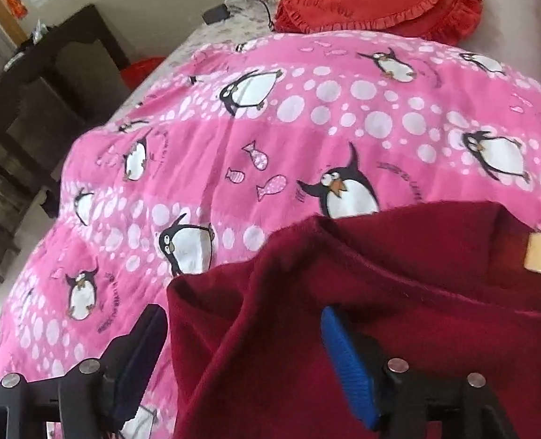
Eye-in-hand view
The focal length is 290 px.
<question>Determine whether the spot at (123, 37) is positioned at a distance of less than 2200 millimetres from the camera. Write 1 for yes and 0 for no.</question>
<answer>1</answer>
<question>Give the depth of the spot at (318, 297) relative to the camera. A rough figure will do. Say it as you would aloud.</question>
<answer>One hundred twenty-three millimetres</answer>
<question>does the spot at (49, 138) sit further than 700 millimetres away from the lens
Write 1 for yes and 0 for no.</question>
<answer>1</answer>
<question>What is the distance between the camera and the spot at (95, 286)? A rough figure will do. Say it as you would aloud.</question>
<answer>Two hundred five millimetres</answer>
